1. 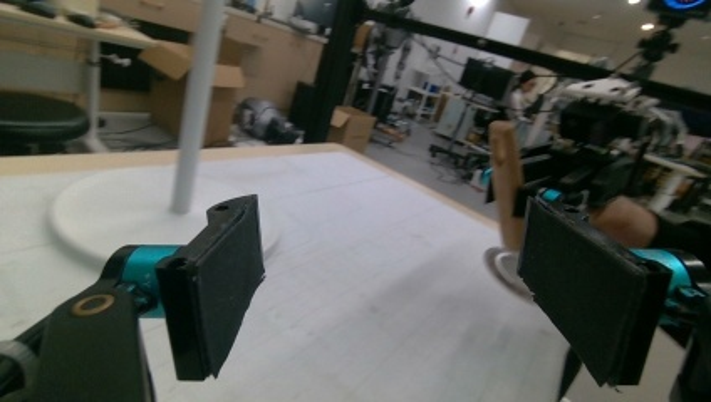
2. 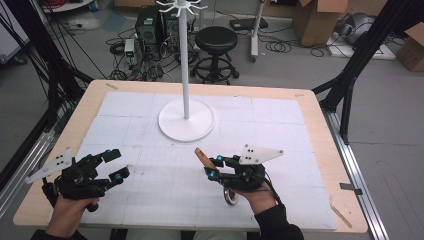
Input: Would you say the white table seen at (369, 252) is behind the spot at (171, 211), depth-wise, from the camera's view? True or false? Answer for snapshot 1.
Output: True.
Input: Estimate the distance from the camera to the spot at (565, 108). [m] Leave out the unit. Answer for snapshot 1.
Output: 0.31
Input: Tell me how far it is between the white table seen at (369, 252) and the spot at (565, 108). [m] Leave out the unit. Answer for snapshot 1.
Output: 0.25
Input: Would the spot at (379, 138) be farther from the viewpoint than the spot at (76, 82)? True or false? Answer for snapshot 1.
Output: True.
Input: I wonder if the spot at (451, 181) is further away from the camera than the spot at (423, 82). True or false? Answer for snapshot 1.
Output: False.
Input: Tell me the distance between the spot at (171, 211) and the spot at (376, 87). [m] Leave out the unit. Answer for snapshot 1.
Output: 3.62
